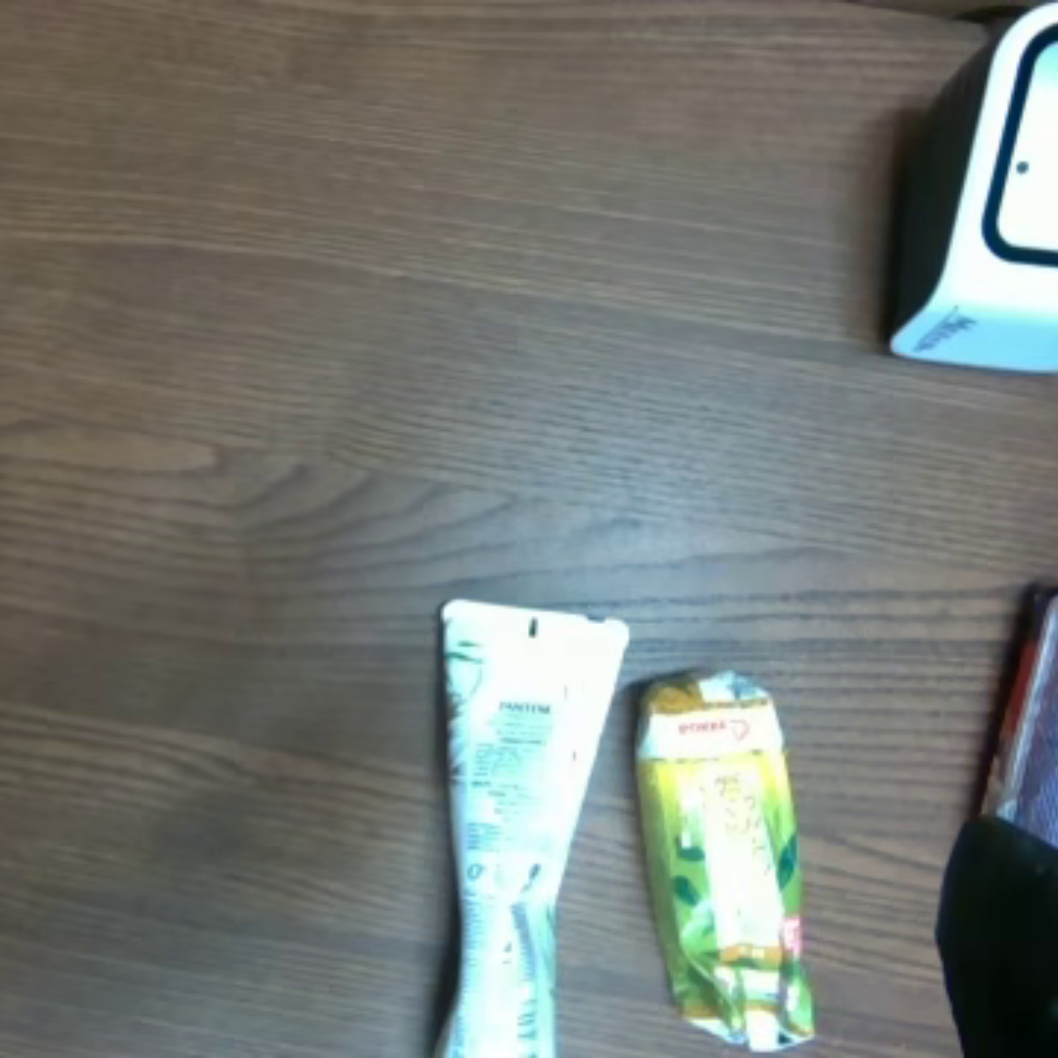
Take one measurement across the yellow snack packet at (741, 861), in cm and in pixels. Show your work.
Real size ≈ 5.5 cm
Opposite edges: (651, 871), (797, 855)
Apparent size = √((797 - 651)² + (871 - 855)²) = 147 px
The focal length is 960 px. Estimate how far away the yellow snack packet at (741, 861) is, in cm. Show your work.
Depth = focal length × real size / apparent size = 960 × 5.5 / 147 = 35.9 cm
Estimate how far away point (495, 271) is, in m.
0.427
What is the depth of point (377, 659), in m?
0.412
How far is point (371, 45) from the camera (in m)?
0.437
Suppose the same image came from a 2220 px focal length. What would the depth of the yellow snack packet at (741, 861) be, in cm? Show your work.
Depth = focal length × real size / apparent size = 2220 × 5.5 / 147 = 83.1 cm
